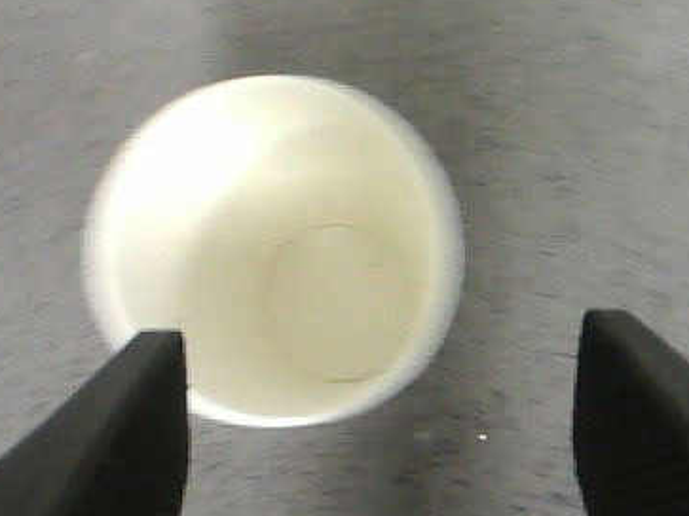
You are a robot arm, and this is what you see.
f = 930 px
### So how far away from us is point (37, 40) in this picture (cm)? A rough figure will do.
Approx. 39 cm.

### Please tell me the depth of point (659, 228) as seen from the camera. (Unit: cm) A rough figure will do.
Approx. 35 cm.

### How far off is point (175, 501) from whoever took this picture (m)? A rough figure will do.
Approx. 0.12 m.

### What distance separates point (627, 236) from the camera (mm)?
Approx. 349 mm.

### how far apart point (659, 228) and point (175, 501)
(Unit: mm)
Approx. 272 mm.

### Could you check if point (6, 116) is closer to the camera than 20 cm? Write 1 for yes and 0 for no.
0

